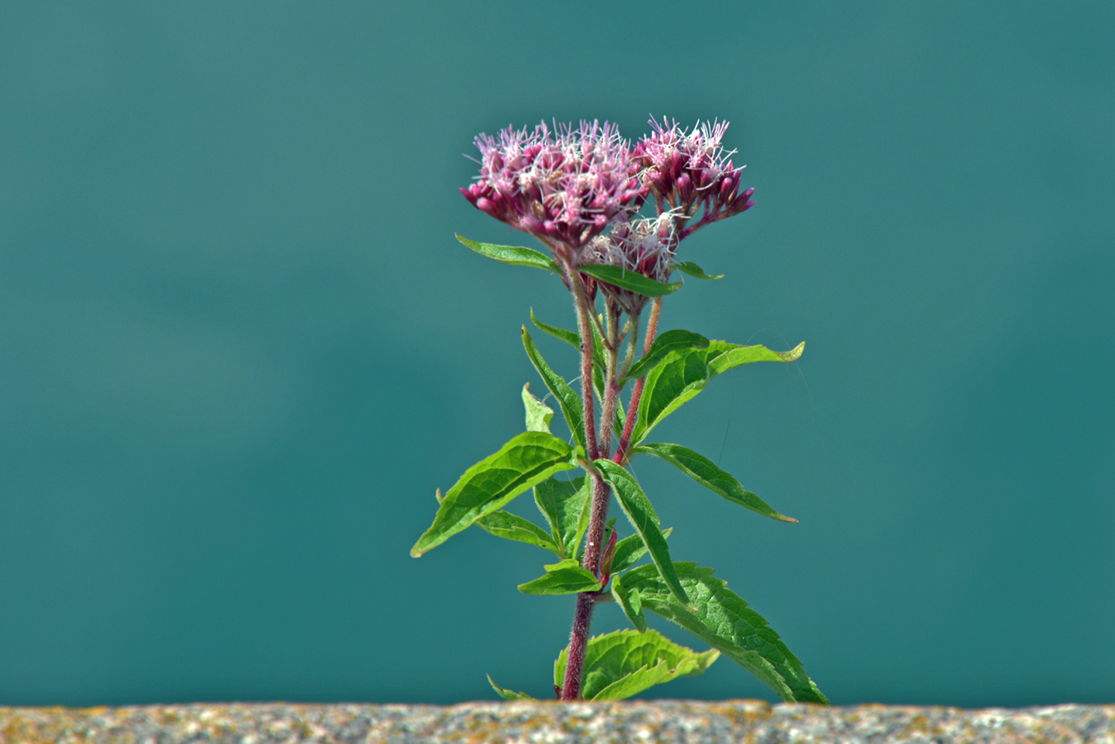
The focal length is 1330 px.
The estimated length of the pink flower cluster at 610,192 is 4 inches.
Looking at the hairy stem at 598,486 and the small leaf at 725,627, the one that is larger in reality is the hairy stem.
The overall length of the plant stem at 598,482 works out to 6 inches.
